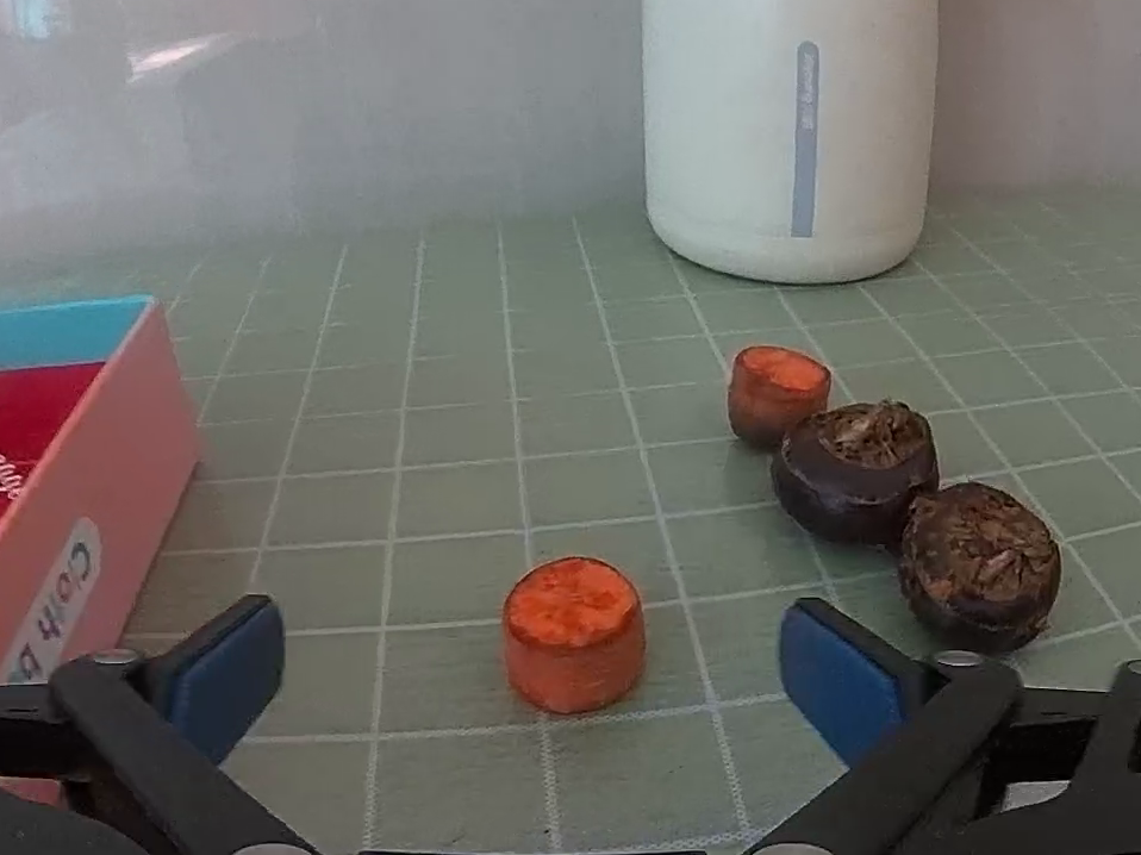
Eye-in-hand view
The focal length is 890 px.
Query: Is it untrue that the white jug is not left of the orange carrot chunk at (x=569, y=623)?
Result: No
Query: After exchanging the two side halves of this picture, would the right half contain the white jug?
Result: No
Query: In a depth map where nearer surfaces are rendered brighter, which of the white jug or the orange carrot chunk would appear darker?
Result: The white jug
Query: Would a student be correct in claiming the camera is closer to the orange carrot chunk than to the white jug?
Result: Yes
